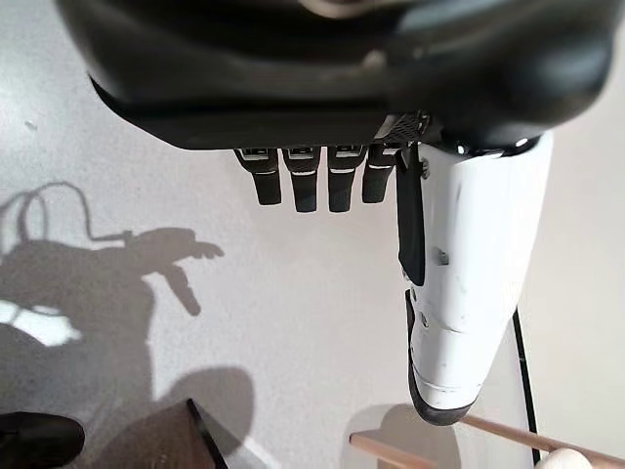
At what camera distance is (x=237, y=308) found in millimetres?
618

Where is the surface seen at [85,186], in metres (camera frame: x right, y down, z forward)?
(-0.375, -0.070, 0.504)

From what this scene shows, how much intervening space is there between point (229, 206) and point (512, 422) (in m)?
1.37

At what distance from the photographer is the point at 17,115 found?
0.47 meters

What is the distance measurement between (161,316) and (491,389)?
121.9 centimetres

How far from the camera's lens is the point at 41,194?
46.8 centimetres

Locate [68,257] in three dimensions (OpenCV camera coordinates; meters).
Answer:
(-0.374, 0.041, 0.471)

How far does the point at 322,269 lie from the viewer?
0.79 metres

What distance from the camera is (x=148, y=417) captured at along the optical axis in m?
0.49

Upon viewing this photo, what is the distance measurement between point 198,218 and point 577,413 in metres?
1.55

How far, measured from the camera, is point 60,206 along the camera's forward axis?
1.569 ft

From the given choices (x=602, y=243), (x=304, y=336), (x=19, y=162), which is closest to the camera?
(x=19, y=162)

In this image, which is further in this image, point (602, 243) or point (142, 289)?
point (602, 243)

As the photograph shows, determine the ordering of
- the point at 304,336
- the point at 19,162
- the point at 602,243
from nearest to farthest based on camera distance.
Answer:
1. the point at 19,162
2. the point at 304,336
3. the point at 602,243

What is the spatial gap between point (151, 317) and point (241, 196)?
0.948ft

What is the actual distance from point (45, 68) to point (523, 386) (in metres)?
1.83

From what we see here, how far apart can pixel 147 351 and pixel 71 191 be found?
0.912ft

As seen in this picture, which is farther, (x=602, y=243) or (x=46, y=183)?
(x=602, y=243)

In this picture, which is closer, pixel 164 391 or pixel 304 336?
pixel 164 391

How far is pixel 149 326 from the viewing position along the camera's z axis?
515mm

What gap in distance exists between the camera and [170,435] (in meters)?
0.50

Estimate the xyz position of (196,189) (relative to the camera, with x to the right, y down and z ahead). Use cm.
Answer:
(-24.3, -8.0, 62.0)

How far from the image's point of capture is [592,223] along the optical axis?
3.896 feet
